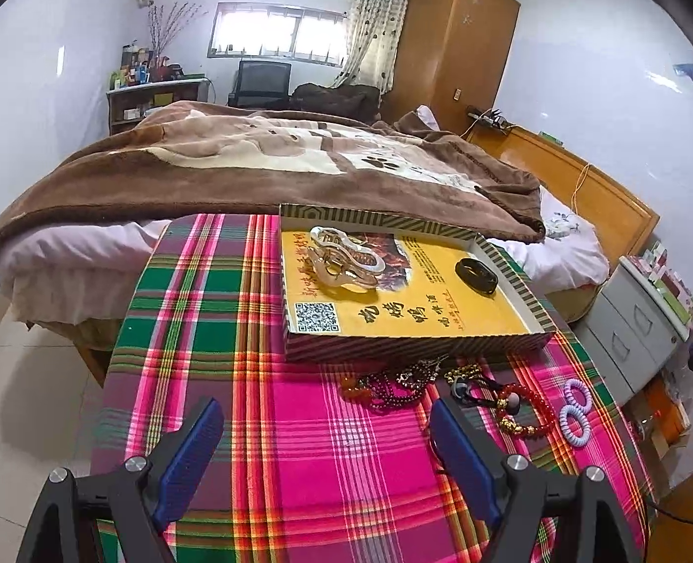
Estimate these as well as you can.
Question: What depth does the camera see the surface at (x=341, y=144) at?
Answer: 1.110 meters

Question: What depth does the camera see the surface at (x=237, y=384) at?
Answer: 0.208 meters

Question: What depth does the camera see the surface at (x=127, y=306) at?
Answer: 0.402 meters

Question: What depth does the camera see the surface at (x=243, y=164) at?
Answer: 0.691 meters

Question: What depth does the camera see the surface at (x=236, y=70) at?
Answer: 1.917 meters

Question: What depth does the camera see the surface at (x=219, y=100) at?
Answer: 1.998 meters

